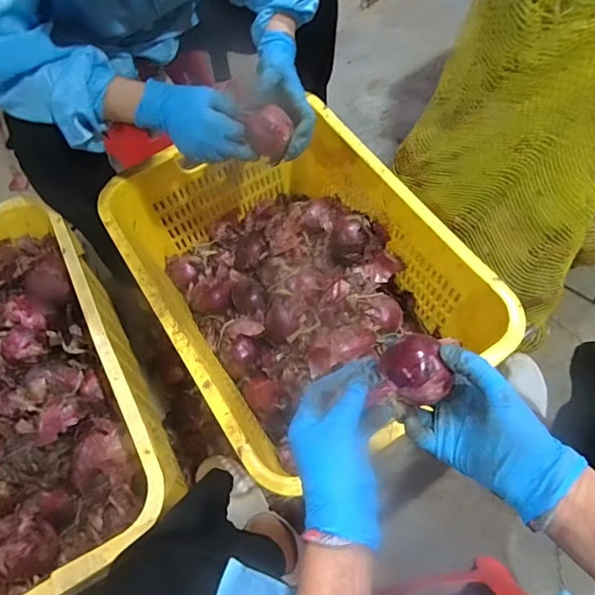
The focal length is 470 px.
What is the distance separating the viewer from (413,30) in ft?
4.528

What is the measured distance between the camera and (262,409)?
0.815 metres

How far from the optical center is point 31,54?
1.872 feet

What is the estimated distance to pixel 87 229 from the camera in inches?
32.45

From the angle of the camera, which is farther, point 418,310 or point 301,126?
point 418,310

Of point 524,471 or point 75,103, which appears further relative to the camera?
point 75,103

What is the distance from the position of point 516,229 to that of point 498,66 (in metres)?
0.233

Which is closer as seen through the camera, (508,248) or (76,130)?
(76,130)

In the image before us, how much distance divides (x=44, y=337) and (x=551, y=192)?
82.9 centimetres

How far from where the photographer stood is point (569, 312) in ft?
3.158

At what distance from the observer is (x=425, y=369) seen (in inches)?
15.69

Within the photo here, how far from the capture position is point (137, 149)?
3.525 feet

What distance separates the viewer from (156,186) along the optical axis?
2.799 feet

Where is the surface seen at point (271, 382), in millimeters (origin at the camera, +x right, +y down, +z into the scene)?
(-45, 150, 828)

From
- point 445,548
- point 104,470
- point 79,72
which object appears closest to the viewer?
point 79,72

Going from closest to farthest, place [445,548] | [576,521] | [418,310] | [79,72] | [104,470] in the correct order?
1. [576,521]
2. [79,72]
3. [104,470]
4. [445,548]
5. [418,310]

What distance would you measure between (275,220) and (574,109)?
562mm

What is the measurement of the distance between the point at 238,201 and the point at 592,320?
77.3 cm

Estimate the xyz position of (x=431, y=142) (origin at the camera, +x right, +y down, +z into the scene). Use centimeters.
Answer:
(22.5, -26.0, 79.2)

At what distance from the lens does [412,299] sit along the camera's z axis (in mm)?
898

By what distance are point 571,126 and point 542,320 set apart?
1.239 ft

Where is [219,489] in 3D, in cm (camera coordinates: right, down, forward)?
(-11.3, 27.7, 68.0)

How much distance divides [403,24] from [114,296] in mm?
1139
